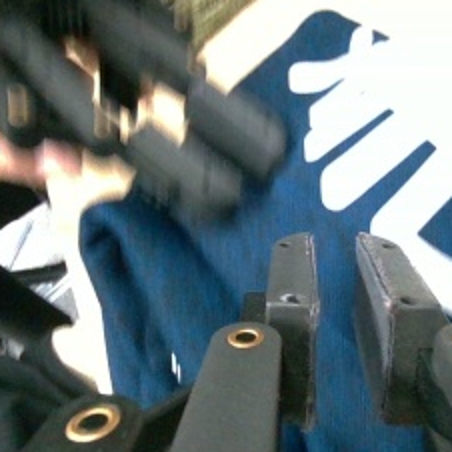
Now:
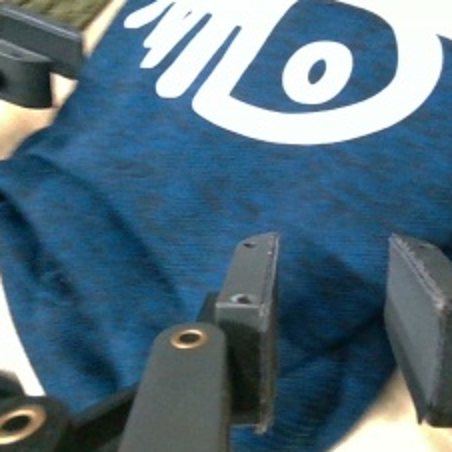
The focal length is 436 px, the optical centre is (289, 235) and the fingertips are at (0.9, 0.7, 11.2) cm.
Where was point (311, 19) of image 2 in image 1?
out of view
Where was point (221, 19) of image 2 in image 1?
[405, 122]
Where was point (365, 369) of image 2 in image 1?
out of view
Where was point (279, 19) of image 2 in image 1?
out of view
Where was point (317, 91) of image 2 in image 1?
out of view
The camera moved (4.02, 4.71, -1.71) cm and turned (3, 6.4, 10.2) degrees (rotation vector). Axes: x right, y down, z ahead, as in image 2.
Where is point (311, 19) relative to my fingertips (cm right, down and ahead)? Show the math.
Same point in image 1: out of view, so can't triangulate
Depth by eye ≈ 13.9 cm
Right of the camera = (x - centre x) * depth / focal length = (311 - 289) * 13.9 / 436 = 0.7 cm
Down from the camera = (y - centre y) * depth / focal length = (19 - 235) * 13.9 / 436 = -6.9 cm
Offset = (right, down, depth) - fingertips = (0.7, -6.9, 13.9) - (0.9, 0.7, 11.2) = (-0.2, -7.6, 2.7) cm
Would closing now pinch that exact spot? no
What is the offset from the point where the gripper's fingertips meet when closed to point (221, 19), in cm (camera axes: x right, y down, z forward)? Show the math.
Same point in image 1: (405, 122)
Lens distortion: small
Corrected for the turn = (405, 122) rotated by (-3, -6.4, -10.2) degrees = (334, 134)
Disparity in y = 134 - 19 = 115 px
Pixels from centre = 134 - 235 = -101 px
Depth = (focal length * move down - pixels from centre * move ahead) / disparity = (436 * 4.71 - (-101) * (-1.71)) / 115 = (2053.56 - 172.71) / 115 = 1880.85 / 115 = 16.4 cm
Right of the camera = (x - centre x) * depth / focal length = (221 - 289) * 16.4 / 436 = -2.6 cm
Down from the camera = (y - centre y) * depth / focal length = (19 - 235) * 16.4 / 436 = -8.1 cm
Offset = (right, down, depth) - fingertips = (-2.6, -8.1, 16.4) - (0.9, 0.7, 11.2) = (-3.5, -8.8, 5.2) cm
Would closing now pinch that exact spot? no
